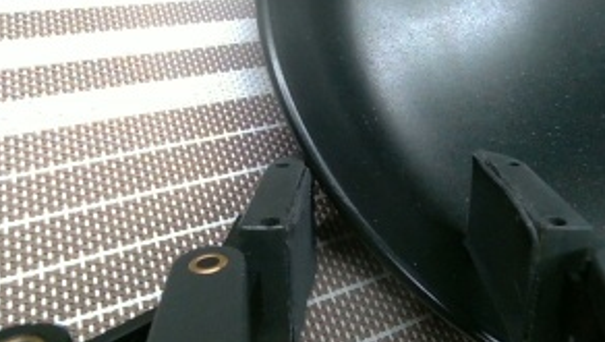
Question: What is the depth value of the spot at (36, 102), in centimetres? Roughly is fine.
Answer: It's about 12 cm away.

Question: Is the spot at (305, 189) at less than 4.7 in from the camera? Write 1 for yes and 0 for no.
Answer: 1

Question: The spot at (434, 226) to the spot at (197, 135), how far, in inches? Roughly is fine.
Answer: They're about 3 in apart.

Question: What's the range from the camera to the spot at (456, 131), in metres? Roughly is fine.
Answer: 0.12 m or so.

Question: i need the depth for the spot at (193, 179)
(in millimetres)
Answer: It's about 117 mm away.

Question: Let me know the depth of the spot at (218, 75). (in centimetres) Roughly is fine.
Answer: Its depth is about 14 cm.

